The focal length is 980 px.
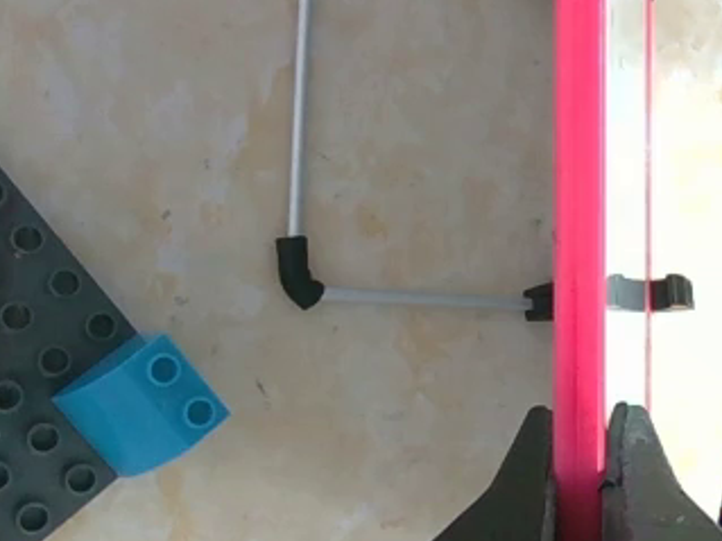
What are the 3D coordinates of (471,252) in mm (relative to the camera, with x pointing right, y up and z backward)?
(45, 7, -388)

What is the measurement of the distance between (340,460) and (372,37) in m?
0.157

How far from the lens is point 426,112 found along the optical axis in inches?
15.14

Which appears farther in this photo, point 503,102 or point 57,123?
point 503,102

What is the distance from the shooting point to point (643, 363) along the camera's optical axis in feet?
1.367

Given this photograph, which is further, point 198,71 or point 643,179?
point 643,179

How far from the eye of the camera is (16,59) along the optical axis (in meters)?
0.326

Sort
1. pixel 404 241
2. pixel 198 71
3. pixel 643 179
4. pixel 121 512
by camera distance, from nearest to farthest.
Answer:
pixel 121 512 < pixel 198 71 < pixel 404 241 < pixel 643 179

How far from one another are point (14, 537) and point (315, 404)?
101mm

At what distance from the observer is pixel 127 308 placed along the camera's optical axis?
0.334m

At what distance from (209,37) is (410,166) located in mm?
84

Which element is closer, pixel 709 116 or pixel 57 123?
pixel 57 123

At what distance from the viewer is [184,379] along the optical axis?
0.299 m

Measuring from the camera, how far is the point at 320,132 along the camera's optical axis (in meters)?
0.366

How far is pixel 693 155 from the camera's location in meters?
0.444

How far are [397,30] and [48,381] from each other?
0.176 meters

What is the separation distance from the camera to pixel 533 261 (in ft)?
1.313

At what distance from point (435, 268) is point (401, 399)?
5.2 cm

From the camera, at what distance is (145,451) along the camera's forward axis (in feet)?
0.989

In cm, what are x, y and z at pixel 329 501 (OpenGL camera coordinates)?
(-1.0, -8.2, -35.5)

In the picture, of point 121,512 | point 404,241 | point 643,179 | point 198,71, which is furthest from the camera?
point 643,179

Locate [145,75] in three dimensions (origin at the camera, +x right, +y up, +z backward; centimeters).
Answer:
(-6.7, 6.3, -34.2)

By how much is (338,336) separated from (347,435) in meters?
0.036
